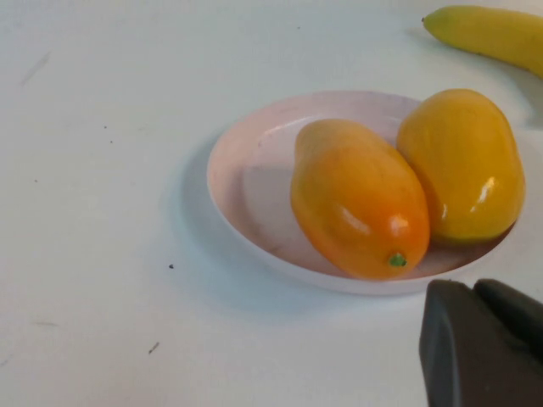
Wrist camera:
> Would you mind estimating how wide the fruit at (359, 201) is? (Unit: cm)
6.4cm
> The banana at (507, 36) and the pink plate at (251, 160): distance? (Unit: cm)
26.3cm
